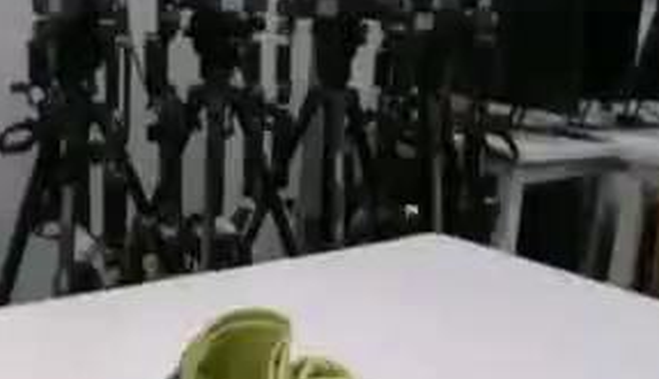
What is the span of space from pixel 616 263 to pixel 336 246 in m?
0.676

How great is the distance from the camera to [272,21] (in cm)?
159.2

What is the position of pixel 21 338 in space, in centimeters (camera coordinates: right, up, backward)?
(-21.5, -10.4, -50.4)

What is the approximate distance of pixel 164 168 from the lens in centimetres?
124.2

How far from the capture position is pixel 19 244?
4.151 ft

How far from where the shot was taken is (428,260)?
30.17 inches

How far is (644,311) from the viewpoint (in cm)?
67.2

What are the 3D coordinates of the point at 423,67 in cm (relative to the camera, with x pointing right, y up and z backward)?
(19.5, 25.6, -168.2)

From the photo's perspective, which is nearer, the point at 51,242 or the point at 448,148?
the point at 51,242

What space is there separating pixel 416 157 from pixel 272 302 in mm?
1071

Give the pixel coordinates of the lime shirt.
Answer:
[258, 373]

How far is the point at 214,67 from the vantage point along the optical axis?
132.1 centimetres

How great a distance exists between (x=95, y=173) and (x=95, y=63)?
0.527 ft

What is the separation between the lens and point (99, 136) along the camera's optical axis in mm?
1081

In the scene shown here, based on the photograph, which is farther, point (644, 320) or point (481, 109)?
point (481, 109)

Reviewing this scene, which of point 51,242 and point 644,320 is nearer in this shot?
point 644,320

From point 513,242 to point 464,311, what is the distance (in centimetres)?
113.6

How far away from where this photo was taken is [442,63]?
164.5 centimetres
